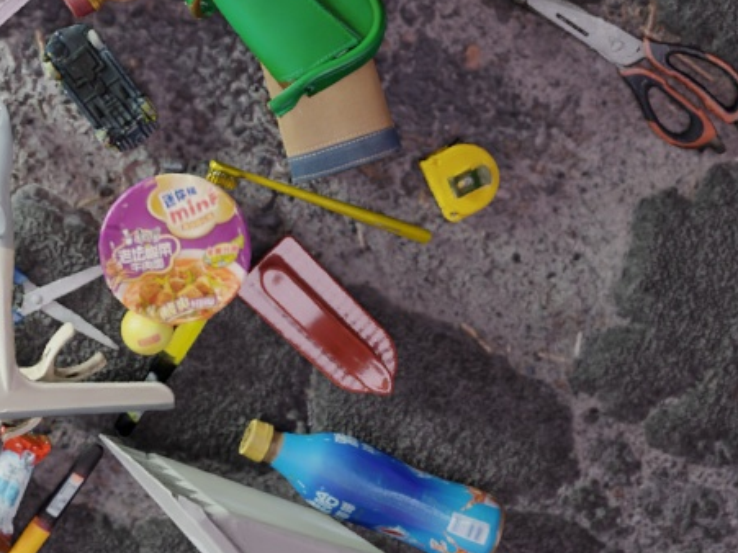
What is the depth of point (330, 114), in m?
1.147
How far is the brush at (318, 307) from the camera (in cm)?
117.4
